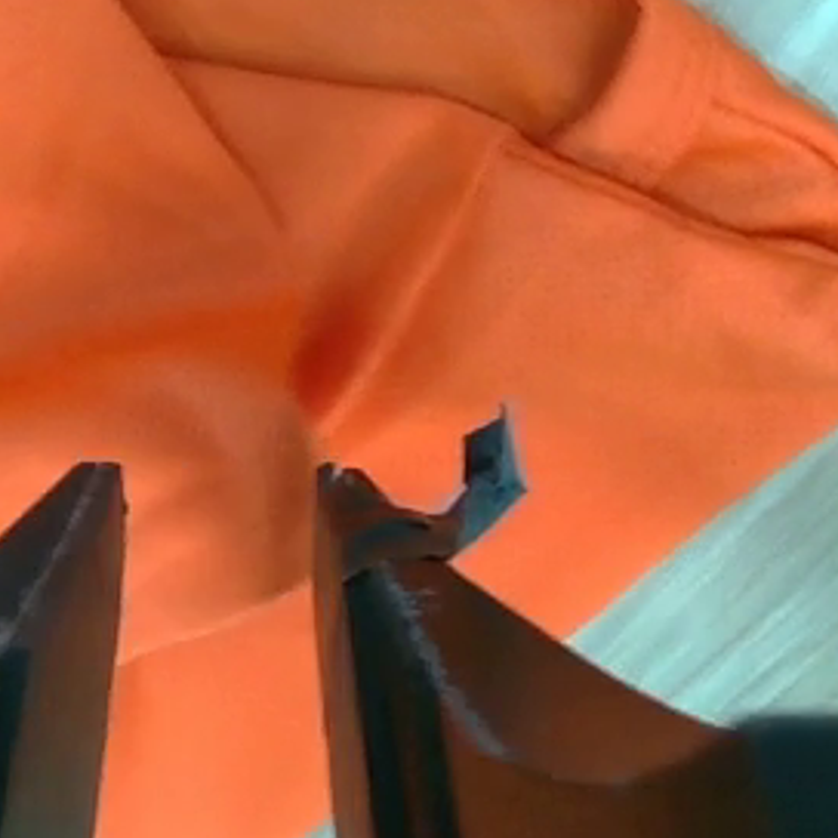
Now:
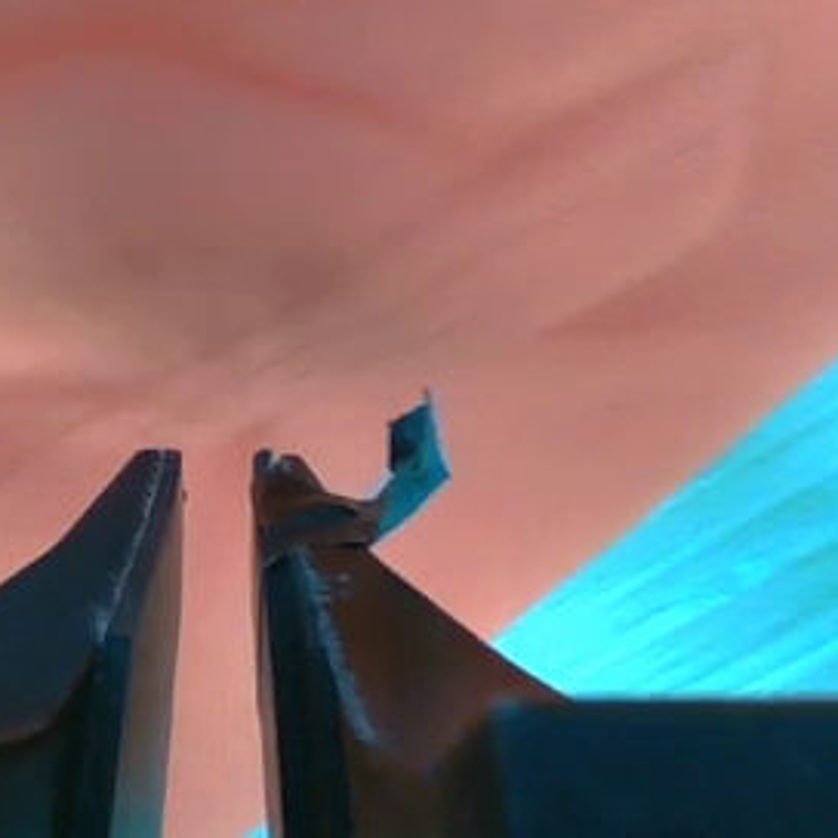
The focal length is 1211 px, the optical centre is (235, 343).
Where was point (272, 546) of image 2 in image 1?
on the gripper
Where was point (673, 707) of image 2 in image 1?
on the gripper
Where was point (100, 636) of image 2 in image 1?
on the gripper
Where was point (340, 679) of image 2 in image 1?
on the gripper
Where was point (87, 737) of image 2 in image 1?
on the gripper
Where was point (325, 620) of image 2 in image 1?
on the gripper
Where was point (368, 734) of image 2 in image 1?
on the gripper
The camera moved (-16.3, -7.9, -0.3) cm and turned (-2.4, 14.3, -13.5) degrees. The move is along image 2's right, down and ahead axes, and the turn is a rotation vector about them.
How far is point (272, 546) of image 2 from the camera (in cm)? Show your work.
Match in image 1: it moves with the camera, so can't triangulate
Depth by eye ≈ 11.7 cm
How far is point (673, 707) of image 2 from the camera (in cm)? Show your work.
Match in image 1: it moves with the camera, so can't triangulate
Depth by eye ≈ 3.4 cm
